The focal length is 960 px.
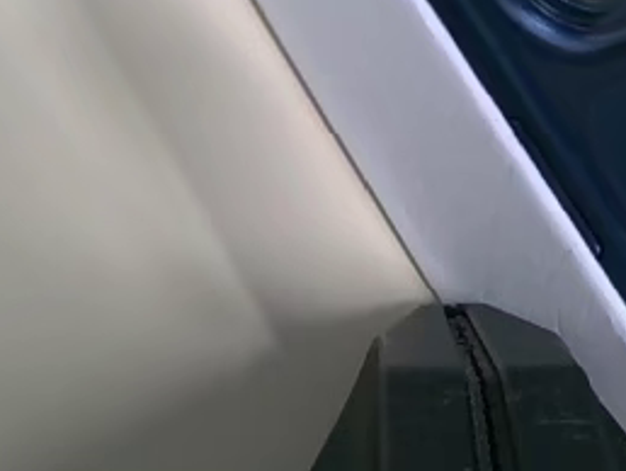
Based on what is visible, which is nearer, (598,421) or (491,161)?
(598,421)

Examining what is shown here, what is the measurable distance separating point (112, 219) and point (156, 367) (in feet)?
0.051

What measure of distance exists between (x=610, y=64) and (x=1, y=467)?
0.075 meters

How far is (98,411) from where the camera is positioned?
0.279 ft

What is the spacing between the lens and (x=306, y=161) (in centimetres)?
10.5

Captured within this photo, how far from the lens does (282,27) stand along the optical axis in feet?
0.352

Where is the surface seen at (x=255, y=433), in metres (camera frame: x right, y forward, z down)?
(-0.005, 0.090, 0.019)

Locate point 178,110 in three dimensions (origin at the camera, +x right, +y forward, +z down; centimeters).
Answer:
(-1.4, 10.2, -1.3)

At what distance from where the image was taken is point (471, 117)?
0.305 feet

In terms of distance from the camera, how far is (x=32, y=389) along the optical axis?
84 millimetres

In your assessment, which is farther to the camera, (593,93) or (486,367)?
(593,93)

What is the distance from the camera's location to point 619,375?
86 millimetres

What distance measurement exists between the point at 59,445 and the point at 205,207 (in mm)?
29

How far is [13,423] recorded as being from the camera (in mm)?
82

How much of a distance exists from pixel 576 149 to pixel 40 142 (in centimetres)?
5.3

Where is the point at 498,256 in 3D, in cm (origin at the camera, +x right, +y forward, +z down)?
(1.8, 9.3, 0.2)

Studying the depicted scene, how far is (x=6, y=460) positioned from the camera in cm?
8.1

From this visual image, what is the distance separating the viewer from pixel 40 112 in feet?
0.314

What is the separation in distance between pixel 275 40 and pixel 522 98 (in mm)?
30

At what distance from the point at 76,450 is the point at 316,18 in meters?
0.051
